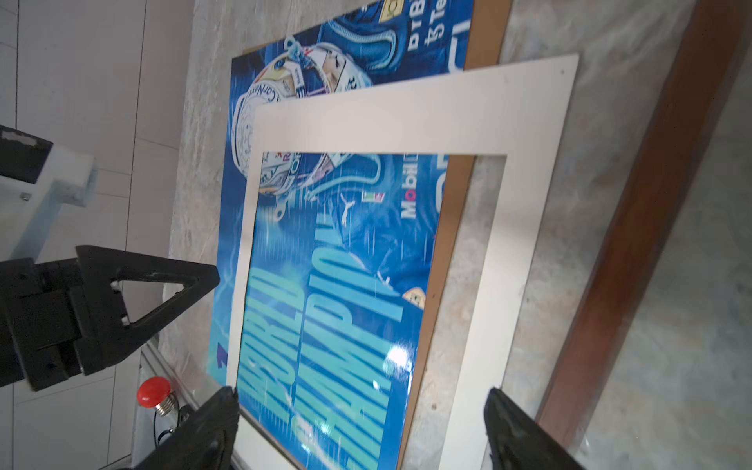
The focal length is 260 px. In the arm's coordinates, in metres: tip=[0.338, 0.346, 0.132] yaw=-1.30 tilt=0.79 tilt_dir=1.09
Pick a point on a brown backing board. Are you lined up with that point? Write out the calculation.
Brown backing board: at (483, 33)
Spot straight below the gripper: (454, 335)
Error right in the picture ≈ 0.024 m
Error up in the picture ≈ 0.186 m
Picture right, in the arm's axes = (cos(yaw), sin(yaw)) = (cos(-1.30), sin(-1.30)) = (0.267, -0.964)
Picture up, in the arm's axes = (-sin(yaw), cos(yaw)) = (0.964, 0.267)
Move = error right × picture right + error up × picture up = 0.024 × (0.267, -0.964) + 0.186 × (0.964, 0.267) = (0.186, 0.027) m
Target = tip + move = (0.338, 0.346) + (0.186, 0.027) = (0.524, 0.373) m
Length of the move = √(0.186² + 0.027²) = 0.188 m
Lined up (within 0.02 m)? 0.188 ≥ 0.02, so no
